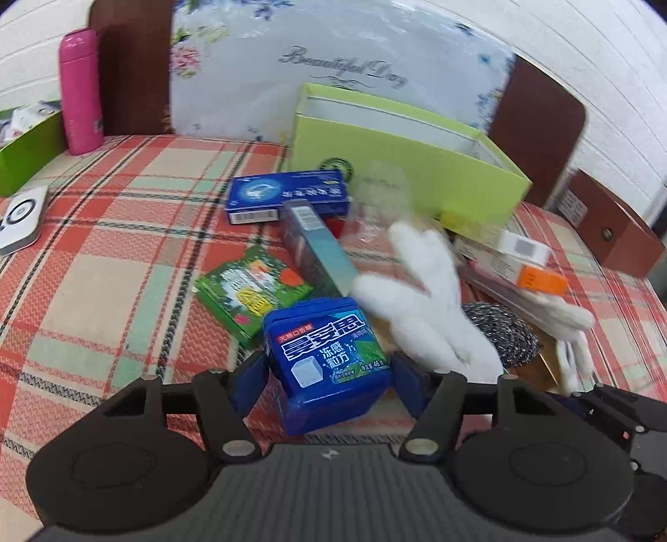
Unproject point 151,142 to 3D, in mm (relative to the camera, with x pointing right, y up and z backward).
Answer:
(-251, 199, -356)

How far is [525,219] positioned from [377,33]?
35.9 centimetres

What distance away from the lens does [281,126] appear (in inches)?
16.06

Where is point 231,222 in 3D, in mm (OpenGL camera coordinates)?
(-88, 54, -265)

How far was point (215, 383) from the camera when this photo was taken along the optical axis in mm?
91

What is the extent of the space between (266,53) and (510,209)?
1.225 feet

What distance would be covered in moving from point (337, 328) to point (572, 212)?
62.2cm

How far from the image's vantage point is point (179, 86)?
0.34m

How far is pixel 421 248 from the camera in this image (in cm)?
18.7

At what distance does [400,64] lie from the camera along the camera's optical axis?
33.9cm

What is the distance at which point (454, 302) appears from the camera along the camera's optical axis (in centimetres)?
17.4

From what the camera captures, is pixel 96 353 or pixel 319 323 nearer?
pixel 319 323

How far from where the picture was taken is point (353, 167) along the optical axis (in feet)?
0.97

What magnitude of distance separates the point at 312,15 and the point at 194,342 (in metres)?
0.40

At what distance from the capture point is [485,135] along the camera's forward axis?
392 mm

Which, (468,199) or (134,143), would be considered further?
(134,143)

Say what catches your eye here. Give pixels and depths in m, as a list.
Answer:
- plaid cloth [104, 258]: 0.210 m
- blue tub [327, 359]: 0.130 m

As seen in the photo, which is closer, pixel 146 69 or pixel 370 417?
pixel 370 417
